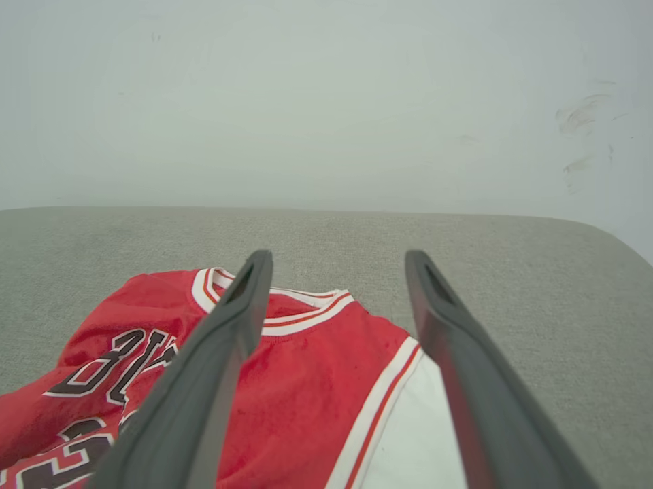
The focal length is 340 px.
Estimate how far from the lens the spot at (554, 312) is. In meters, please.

0.306 m

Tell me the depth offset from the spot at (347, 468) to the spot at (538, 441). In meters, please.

-0.138 m

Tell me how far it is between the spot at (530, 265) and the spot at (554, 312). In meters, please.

0.075 m

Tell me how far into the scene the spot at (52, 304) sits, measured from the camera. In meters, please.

0.340 m

